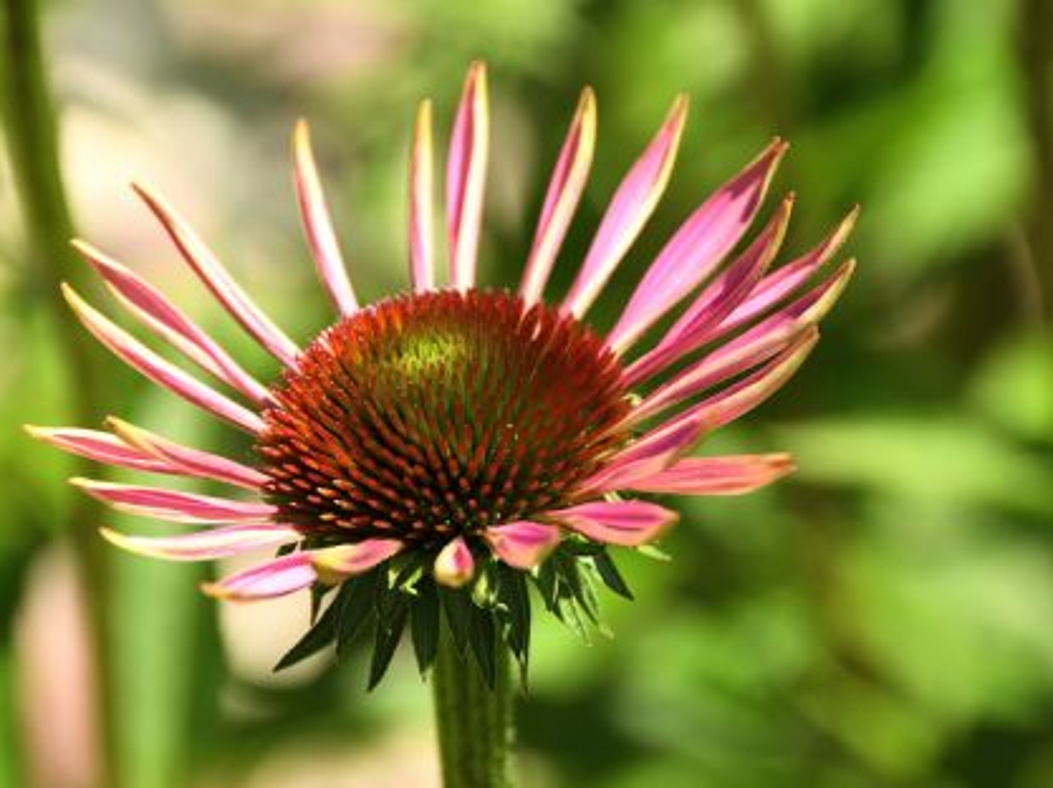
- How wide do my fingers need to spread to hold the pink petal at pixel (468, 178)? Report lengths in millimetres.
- Looks like 3 millimetres.
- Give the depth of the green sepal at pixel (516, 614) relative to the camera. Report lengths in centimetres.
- About 21.8 centimetres.
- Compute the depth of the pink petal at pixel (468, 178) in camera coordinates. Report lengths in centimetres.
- About 25.3 centimetres from the camera.
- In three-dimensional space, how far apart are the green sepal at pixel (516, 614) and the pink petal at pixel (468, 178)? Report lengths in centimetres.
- roughly 5.1 centimetres
